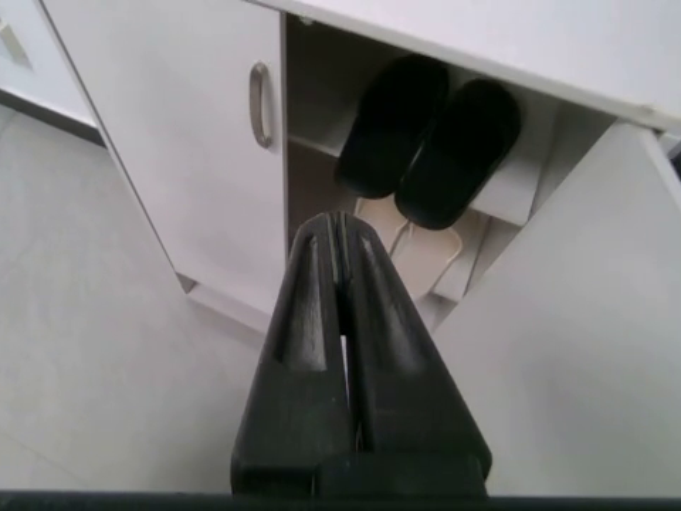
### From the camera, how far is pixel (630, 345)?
The camera is 13.8 in from pixel (630, 345).

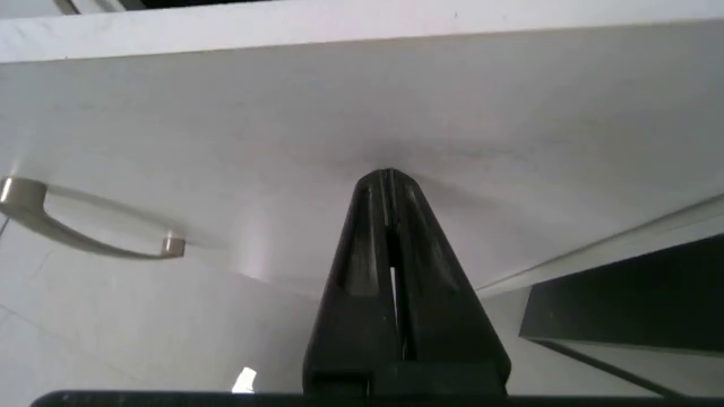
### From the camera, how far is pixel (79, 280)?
The camera is 40.4 in from pixel (79, 280).

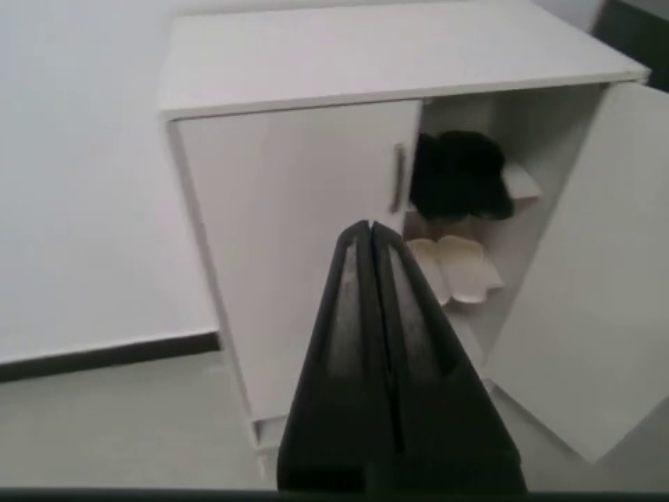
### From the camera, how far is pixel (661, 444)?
The camera is 44.6 in from pixel (661, 444).

